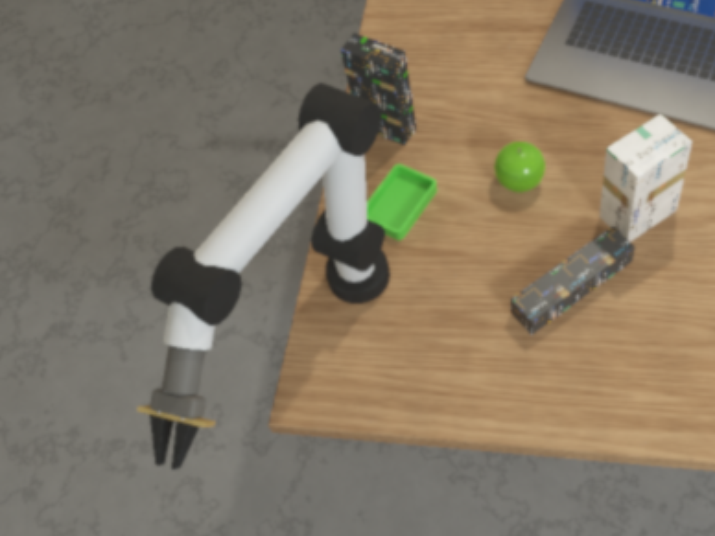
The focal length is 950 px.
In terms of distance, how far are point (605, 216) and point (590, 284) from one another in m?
0.13

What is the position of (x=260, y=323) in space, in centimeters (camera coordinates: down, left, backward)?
(13.8, 24.1, -242.8)

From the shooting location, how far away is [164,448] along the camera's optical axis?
113.5cm

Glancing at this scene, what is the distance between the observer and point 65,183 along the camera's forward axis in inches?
109.01

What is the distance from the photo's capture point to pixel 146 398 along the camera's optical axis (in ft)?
7.76

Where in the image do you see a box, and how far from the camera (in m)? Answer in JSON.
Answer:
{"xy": [382, 83], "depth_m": 1.417}

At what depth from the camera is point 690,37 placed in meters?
1.54

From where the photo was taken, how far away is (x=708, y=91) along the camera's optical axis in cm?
147.7

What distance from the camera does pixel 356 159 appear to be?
3.879ft

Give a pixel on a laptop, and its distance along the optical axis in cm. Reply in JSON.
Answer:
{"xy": [664, 0], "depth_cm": 157.0}

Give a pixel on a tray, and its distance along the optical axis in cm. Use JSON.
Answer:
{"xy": [400, 199], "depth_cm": 146.5}

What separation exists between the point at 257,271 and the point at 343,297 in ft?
3.83

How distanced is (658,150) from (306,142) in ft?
1.57

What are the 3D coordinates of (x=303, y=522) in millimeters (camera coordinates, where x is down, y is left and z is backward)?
(562, 118, -2142)

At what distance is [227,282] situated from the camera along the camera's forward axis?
110.8 centimetres

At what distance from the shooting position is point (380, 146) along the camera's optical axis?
1.53 metres

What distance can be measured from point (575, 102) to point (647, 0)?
244 millimetres
